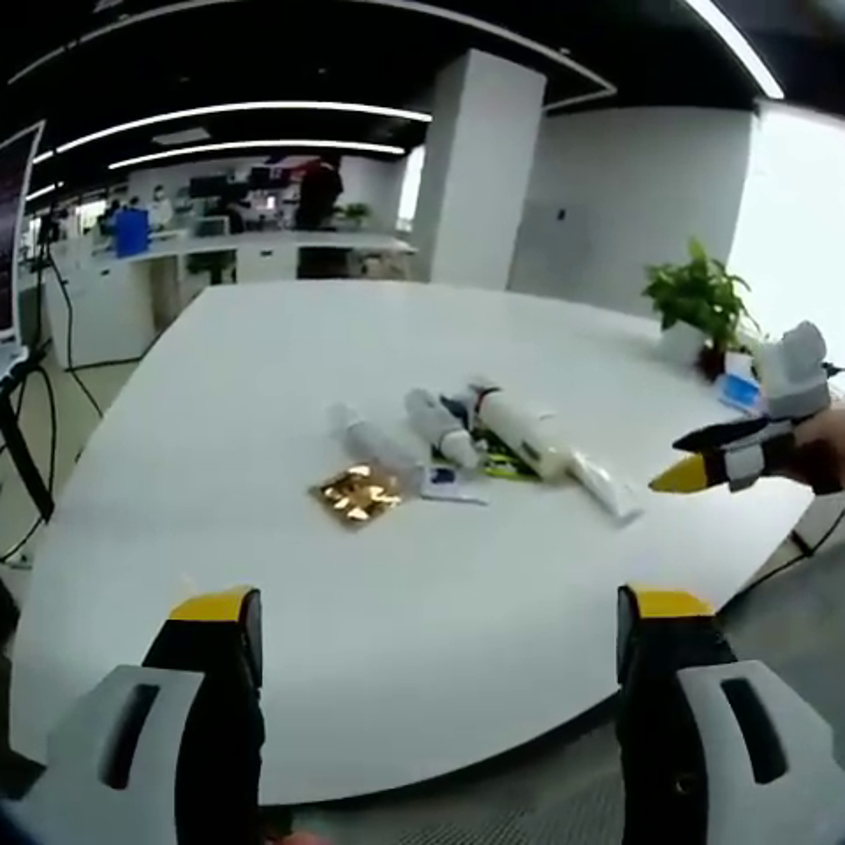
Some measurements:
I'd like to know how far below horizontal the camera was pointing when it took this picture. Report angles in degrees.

31

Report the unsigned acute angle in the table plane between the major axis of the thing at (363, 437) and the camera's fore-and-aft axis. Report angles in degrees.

50

